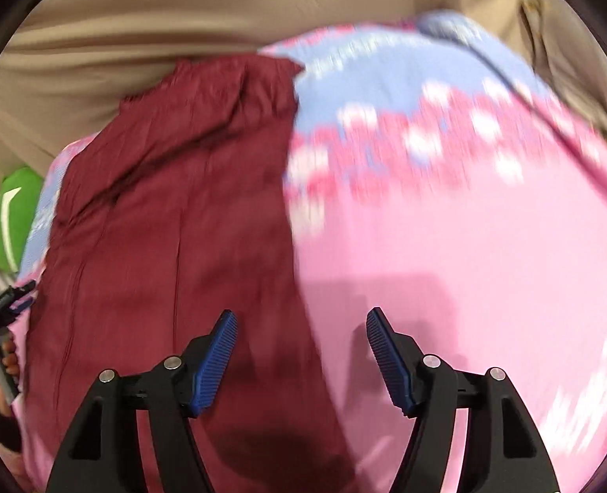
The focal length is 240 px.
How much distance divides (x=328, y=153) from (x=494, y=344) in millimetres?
166

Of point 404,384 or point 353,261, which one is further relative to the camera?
point 353,261

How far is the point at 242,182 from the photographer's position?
18.0 cm

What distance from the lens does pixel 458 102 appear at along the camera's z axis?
0.517ft

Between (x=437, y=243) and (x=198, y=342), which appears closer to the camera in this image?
(x=198, y=342)

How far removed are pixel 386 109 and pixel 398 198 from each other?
9.4 centimetres

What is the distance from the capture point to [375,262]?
13.3cm

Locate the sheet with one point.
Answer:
(458,264)

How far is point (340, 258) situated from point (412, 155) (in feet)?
0.289

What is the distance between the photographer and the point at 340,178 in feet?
0.516

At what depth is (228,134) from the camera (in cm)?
21.2

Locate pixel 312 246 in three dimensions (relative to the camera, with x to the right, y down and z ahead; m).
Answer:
(0.005, 0.000, 0.149)

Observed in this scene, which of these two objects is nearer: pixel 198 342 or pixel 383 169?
pixel 198 342

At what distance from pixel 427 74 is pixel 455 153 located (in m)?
0.118

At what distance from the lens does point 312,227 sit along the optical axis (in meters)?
0.154

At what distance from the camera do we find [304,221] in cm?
15.8

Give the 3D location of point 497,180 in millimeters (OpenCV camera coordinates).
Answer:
(131, -46, 121)

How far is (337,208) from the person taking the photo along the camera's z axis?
0.152 meters
